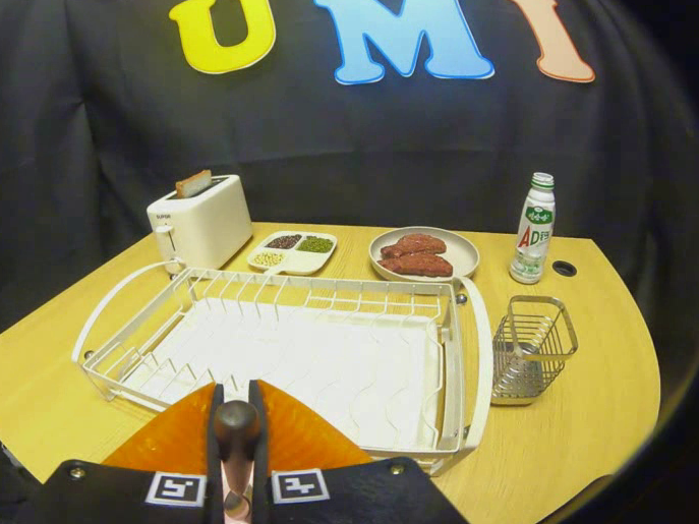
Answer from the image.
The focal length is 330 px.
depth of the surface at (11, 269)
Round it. 60 centimeters
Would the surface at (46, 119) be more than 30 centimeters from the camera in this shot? yes
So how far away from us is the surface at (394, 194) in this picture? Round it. 75 centimeters
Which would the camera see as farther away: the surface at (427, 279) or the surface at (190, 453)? the surface at (427, 279)
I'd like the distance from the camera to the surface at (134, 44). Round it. 62 centimeters
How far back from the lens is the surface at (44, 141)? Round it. 64 centimeters
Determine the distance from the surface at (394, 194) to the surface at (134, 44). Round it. 88 centimeters
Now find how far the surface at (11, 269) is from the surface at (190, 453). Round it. 106 centimeters
